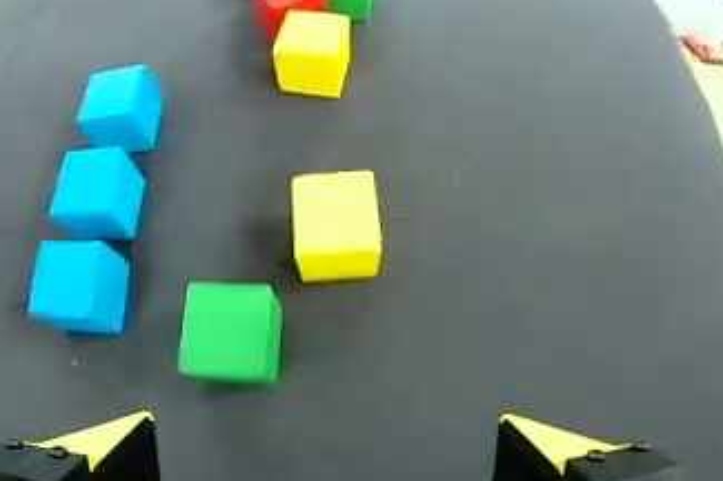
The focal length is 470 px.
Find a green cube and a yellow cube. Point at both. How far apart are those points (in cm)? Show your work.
Green cube: pixel (230, 341), depth: about 15.1 cm
Yellow cube: pixel (334, 205), depth: about 16.7 cm
Offset across the image: about 5.8 cm
Depth offset = 16.7 - 15.1 = 1.6 cm
Straight-line distance = sqrt(offset across the image^2 + depth offset^2) = sqrt(5.8^2 + 1.6^2) = 6.0 cm
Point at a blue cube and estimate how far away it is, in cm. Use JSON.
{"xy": [83, 275], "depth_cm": 16.2}
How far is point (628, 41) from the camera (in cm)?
23.8
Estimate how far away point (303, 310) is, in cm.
18.4
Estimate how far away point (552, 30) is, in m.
0.24
